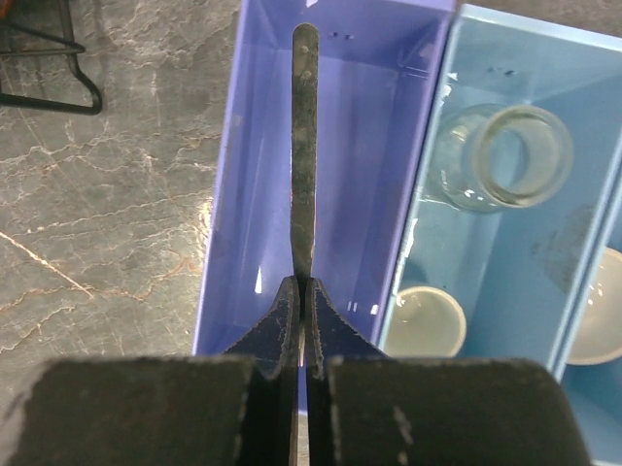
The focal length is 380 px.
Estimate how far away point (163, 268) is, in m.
0.225
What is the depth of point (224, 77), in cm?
20.8
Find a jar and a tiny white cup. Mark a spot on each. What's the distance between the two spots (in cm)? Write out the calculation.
Jar: pixel (500, 157), depth ≈ 13.4 cm
Tiny white cup: pixel (443, 334), depth ≈ 18.9 cm
Offset across the image ≈ 7.7 cm
Depth offset = 18.9 − 13.4 = 5.5 cm
Total distance = √(offset across the image² + depth offset²) = √(7.7² + 5.5²) = 9.5 cm
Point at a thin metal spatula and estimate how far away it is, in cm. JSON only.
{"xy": [305, 46], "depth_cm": 12.5}
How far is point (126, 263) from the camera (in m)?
0.225
